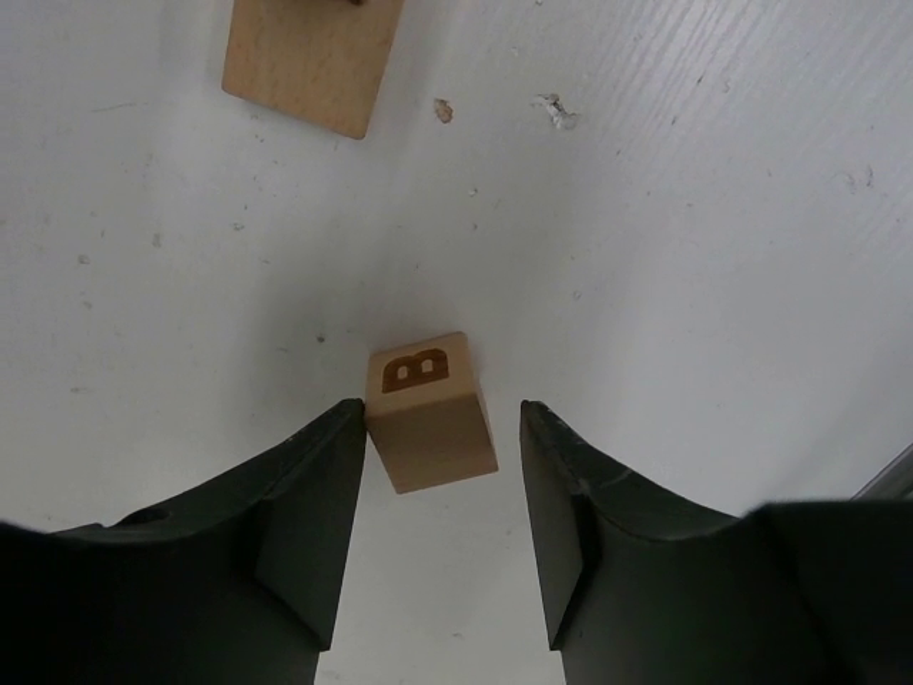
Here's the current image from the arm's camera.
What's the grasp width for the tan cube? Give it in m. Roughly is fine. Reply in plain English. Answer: A grasp on the tan cube requires a jaw opening of about 0.03 m.
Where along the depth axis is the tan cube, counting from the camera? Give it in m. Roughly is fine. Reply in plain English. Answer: The distance from the camera to the tan cube comes out to 0.14 m.
